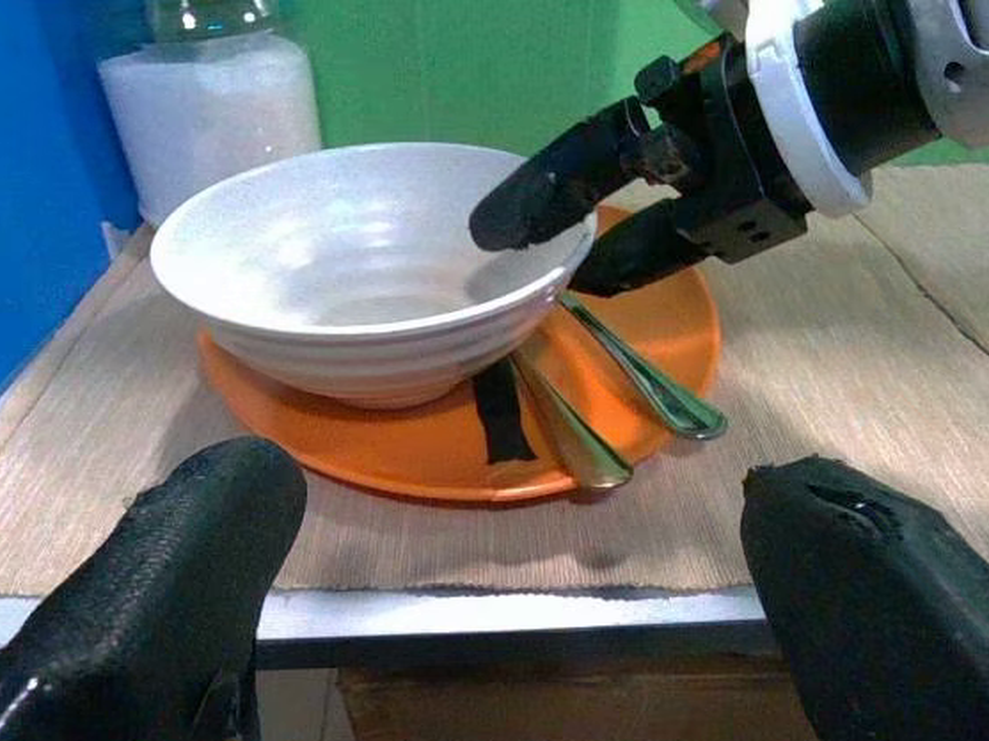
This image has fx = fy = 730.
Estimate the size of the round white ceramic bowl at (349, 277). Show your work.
Real size ≈ 13.2 cm
Endpoints: (163, 286), (576, 268)
Size in pixels = √((576 − 163)² + (286 − 268)²) = 413 px
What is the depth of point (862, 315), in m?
0.337
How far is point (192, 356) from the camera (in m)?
0.322
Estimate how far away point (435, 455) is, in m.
0.255
